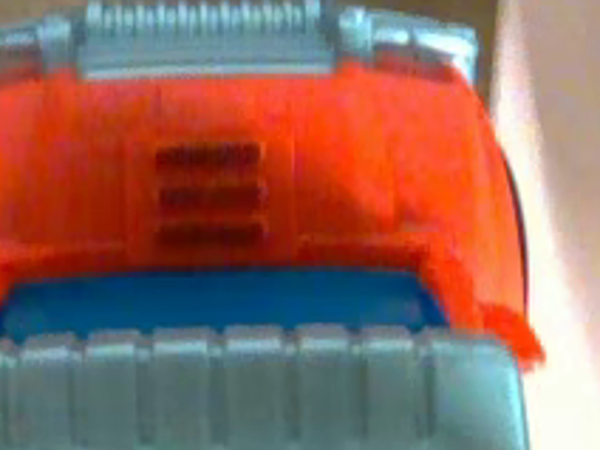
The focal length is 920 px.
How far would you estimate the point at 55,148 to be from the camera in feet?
0.271

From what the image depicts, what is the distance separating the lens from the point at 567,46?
19.0 centimetres

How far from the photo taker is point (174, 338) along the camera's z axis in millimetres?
71

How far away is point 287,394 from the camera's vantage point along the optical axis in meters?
0.071

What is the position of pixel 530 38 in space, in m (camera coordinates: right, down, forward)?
(0.047, -0.039, 0.193)

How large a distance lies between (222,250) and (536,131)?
0.424 feet

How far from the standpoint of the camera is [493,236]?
0.284 ft

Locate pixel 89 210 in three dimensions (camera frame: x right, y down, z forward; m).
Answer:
(-0.019, -0.001, 0.083)

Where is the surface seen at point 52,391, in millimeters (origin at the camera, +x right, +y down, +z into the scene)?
(-19, 13, 69)

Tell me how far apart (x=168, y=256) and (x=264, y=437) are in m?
0.021

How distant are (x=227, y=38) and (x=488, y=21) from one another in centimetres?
11.8

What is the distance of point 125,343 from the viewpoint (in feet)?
0.229

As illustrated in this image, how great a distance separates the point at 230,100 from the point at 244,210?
0.010 m

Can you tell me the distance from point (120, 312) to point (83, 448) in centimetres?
1.4

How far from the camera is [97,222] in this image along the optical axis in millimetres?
83

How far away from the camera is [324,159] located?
84mm

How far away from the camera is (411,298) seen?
8.2cm
